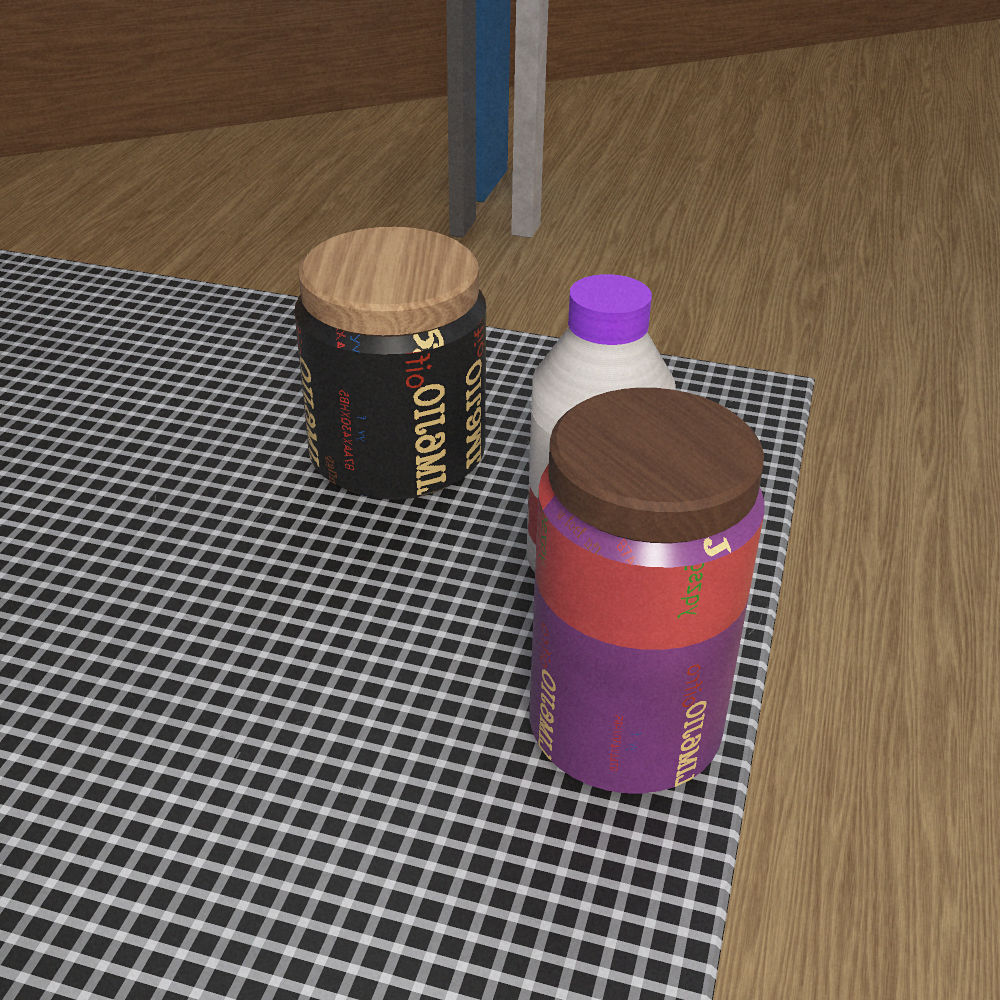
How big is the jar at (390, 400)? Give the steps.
Actual span ≈ 12.0 cm
Endpoints: (390, 227), (390, 498)
Apparent span = 498 - 227 = 271 px
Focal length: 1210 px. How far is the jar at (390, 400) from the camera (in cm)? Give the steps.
Depth = focal length * actual span / apparent span = 1210 * 12.0 / 271 = 53.6 cm
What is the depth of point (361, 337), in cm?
49.7
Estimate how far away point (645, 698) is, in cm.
38.3
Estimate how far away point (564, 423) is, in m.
0.37
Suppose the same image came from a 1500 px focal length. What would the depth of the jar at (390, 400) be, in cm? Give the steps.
Depth = focal length * actual span / apparent span = 1500 * 12.0 / 271 = 66.4 cm
